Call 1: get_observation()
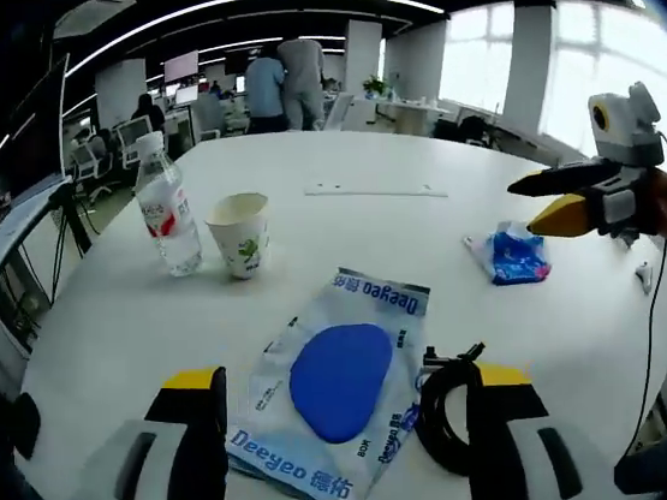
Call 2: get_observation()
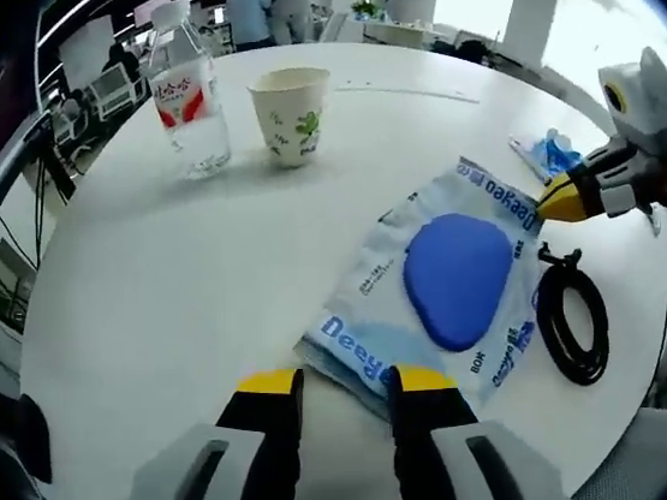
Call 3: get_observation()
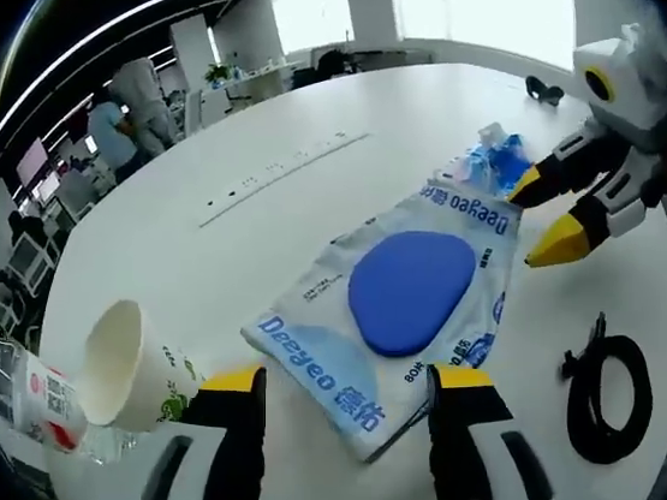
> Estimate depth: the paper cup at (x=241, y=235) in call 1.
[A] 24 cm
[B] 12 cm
[A]
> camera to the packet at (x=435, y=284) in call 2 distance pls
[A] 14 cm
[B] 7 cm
[A]
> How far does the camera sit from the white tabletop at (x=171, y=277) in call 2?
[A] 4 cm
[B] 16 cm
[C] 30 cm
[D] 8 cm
[B]
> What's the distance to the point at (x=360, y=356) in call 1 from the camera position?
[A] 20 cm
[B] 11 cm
[A]
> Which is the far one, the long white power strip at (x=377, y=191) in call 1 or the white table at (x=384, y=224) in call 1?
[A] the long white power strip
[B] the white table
[A]
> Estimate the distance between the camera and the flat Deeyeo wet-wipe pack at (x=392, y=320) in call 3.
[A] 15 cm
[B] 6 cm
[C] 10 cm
[A]
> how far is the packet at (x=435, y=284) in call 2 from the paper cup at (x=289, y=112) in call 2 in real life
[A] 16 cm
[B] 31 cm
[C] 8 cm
[A]
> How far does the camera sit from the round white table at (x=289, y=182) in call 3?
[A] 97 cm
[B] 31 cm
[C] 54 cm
[B]
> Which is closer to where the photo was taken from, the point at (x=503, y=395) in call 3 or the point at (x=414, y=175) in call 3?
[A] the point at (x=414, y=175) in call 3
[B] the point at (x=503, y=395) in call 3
[B]
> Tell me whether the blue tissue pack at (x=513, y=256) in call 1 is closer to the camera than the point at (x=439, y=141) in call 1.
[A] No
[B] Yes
[B]
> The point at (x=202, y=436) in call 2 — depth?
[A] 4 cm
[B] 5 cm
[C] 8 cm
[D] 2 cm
[B]
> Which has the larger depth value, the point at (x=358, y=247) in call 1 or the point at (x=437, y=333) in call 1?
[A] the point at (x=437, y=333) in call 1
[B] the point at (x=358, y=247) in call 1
[B]
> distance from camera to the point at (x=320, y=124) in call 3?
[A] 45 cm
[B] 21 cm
[A]
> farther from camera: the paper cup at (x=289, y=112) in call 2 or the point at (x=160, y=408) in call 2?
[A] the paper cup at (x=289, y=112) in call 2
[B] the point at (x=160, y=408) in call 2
[A]
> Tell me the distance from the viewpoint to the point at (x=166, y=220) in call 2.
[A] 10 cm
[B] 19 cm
[B]
